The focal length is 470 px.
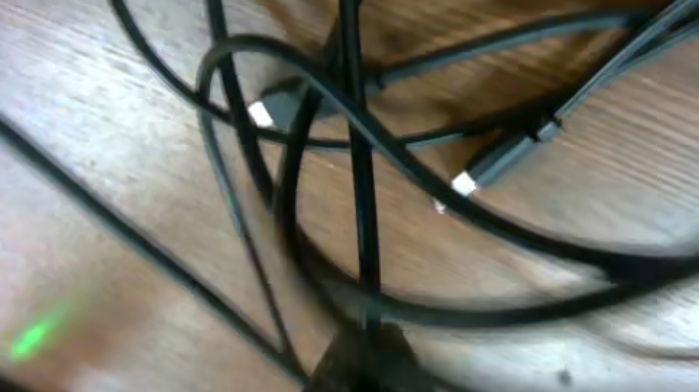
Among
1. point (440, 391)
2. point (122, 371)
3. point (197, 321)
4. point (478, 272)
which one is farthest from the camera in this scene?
point (122, 371)

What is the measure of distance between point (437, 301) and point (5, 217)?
18.9 centimetres

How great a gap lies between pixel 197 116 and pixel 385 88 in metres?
0.06

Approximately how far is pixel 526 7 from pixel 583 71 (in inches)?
0.77

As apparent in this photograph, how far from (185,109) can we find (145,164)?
31mm

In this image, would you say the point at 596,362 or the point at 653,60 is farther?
the point at 596,362

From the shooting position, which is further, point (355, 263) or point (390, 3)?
point (355, 263)

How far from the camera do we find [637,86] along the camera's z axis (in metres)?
0.10

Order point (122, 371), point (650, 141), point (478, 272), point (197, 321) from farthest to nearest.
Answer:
point (122, 371) > point (197, 321) > point (478, 272) > point (650, 141)

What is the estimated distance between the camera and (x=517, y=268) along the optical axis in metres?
0.13

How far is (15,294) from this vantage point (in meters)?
0.24

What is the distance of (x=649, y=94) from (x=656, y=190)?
0.97 inches

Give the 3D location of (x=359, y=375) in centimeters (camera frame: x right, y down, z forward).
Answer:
(0.2, 2.7, 7.1)

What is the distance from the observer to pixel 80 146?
17.1 centimetres

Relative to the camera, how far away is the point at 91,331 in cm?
23.6

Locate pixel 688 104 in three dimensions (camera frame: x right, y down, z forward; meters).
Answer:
(0.074, -0.020, 0.097)

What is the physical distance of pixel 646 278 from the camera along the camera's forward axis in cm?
12.1

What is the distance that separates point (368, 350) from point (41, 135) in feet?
0.52

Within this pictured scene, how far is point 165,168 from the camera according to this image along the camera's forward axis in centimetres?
16.2

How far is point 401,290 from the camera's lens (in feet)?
0.50

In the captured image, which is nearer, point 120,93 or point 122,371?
point 120,93

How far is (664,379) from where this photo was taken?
136 mm

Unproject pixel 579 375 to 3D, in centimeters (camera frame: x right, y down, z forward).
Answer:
(7.2, 5.6, 14.6)
